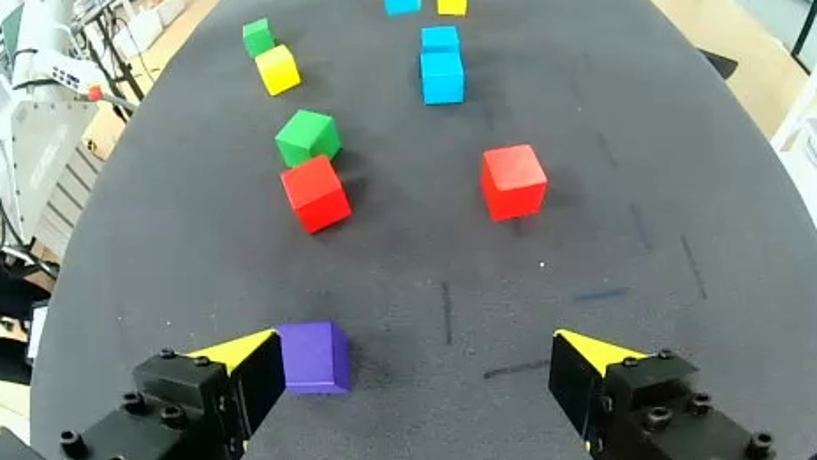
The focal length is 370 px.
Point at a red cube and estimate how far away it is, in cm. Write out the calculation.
Location: (515, 184)
Opposite edges: (507, 148), (521, 215)
Size in pixels = √((521 - 507)² + (215 - 148)²) = 68 px
Actual size ≈ 4.0 cm
Depth = focal length · actual size / size in pixels = 370 · 4.0 / 68 = 21.8 cm
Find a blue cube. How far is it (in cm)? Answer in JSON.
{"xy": [444, 78], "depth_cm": 26.5}
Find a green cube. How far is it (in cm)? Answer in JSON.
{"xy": [307, 138], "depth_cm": 22.8}
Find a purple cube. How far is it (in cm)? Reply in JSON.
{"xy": [316, 346], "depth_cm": 15.1}
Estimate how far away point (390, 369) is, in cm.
17.4
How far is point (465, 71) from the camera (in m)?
0.309
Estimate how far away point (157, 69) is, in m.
1.902
